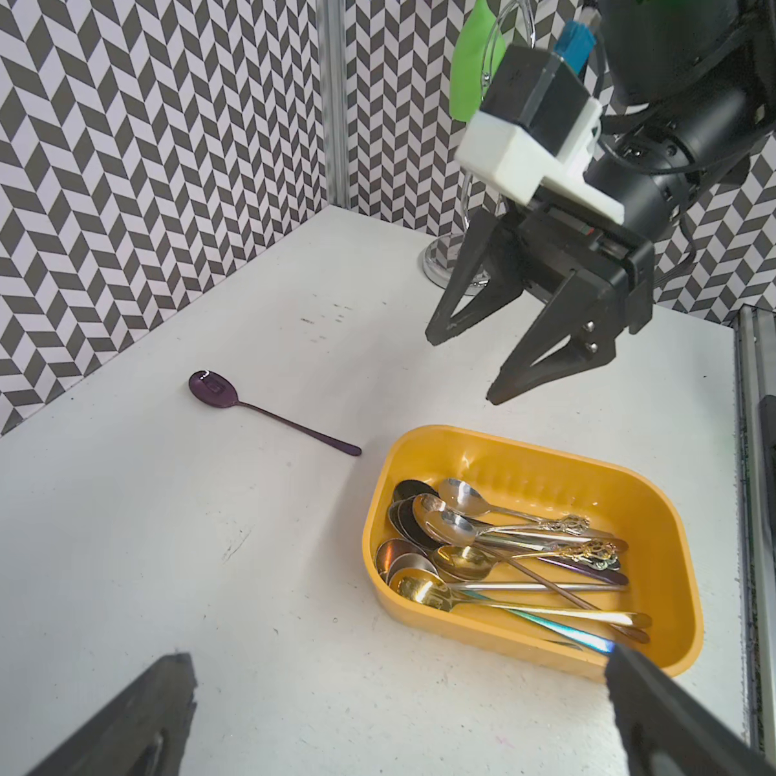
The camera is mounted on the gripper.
the purple spoon at x=213, y=389 along-axis offset from the fingertips: 38.8 centimetres
sideways alignment to the purple spoon at x=213, y=389: left by 17.6 centimetres
